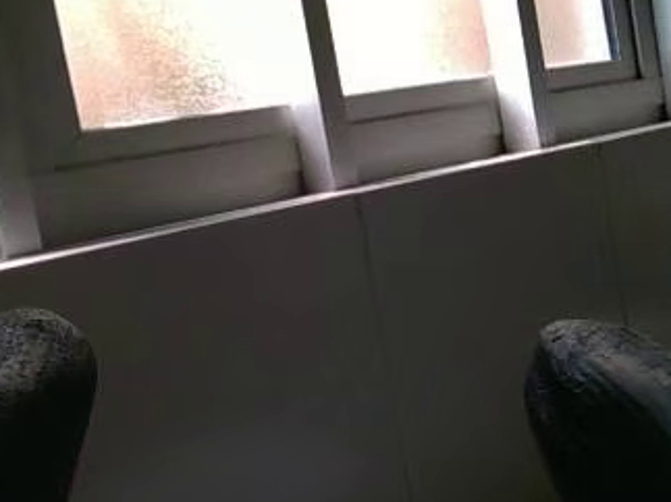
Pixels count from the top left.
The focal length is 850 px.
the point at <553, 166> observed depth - 0.506 m
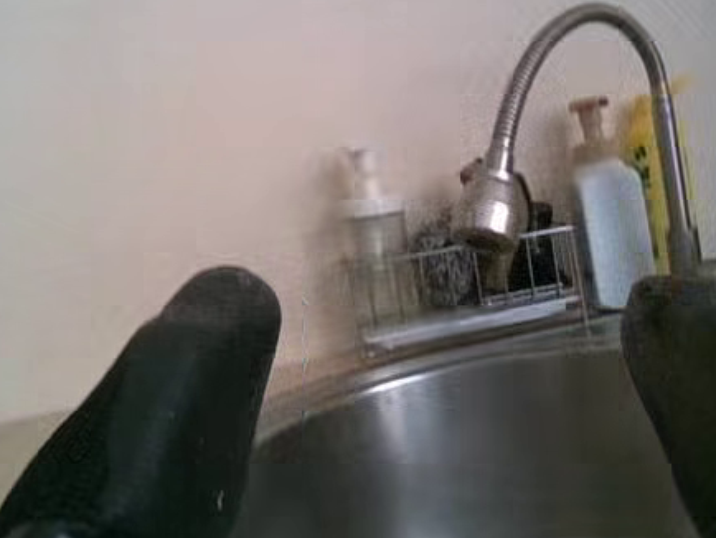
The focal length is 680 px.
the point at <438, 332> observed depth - 0.549 m
